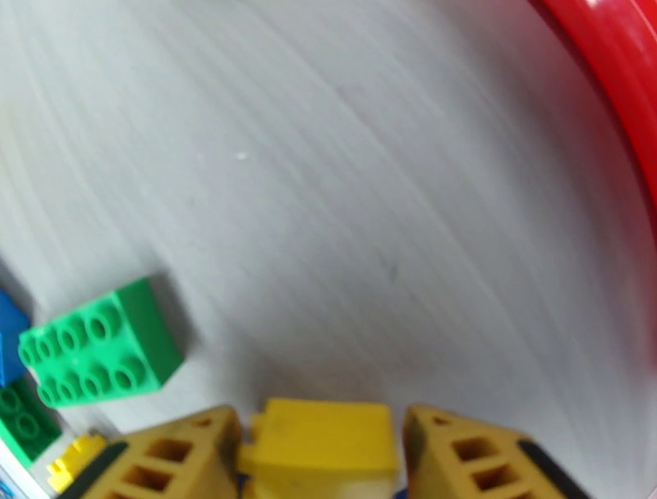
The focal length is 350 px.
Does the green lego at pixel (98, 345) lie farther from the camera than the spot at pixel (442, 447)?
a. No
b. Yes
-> b.
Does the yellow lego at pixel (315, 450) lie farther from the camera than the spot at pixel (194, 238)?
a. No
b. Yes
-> a.
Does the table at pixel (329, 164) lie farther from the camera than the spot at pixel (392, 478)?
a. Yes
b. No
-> a.
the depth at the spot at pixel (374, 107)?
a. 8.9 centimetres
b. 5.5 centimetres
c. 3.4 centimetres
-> a.
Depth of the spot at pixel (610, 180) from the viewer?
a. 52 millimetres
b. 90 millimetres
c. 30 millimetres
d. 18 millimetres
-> b.
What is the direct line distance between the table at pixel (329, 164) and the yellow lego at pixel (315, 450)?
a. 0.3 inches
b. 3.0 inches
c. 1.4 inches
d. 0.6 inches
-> b.
